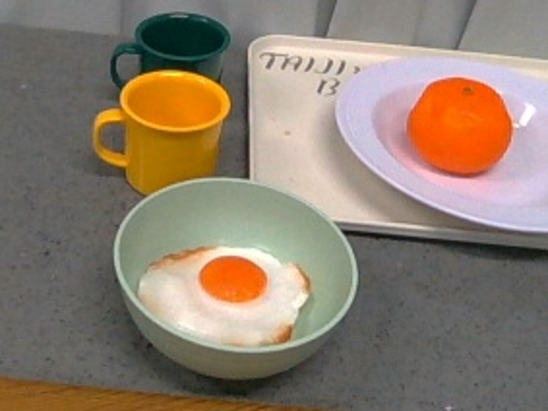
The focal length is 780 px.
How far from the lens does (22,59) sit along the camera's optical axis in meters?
0.69

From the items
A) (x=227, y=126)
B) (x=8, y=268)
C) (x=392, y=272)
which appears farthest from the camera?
(x=227, y=126)

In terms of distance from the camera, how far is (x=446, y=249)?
561mm

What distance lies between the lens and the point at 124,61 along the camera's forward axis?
659mm

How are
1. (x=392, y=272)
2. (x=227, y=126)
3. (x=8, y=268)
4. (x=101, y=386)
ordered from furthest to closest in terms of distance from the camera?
(x=227, y=126)
(x=392, y=272)
(x=8, y=268)
(x=101, y=386)

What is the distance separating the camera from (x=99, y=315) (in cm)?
46.1

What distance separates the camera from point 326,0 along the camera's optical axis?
73.9 centimetres

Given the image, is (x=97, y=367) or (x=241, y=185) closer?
(x=97, y=367)

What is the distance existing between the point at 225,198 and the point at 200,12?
1.005 ft

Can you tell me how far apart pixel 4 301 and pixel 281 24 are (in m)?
0.40

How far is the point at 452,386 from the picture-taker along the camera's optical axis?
1.521 feet

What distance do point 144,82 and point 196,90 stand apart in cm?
3.9

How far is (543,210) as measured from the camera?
23.25 inches

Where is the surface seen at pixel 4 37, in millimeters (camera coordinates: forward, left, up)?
(716, 261, 163)

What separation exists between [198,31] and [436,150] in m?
0.21

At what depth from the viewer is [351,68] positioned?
740mm

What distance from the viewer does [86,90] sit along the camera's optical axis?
2.163 feet

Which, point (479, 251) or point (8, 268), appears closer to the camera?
point (8, 268)

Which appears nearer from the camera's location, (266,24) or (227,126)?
(227,126)

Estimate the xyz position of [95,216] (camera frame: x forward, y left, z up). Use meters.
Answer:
(0.530, 0.124, -0.008)

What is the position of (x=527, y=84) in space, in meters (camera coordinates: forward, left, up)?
(0.718, -0.223, 0.109)

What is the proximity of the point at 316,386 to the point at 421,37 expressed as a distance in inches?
16.67

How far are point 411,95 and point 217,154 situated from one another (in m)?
0.21
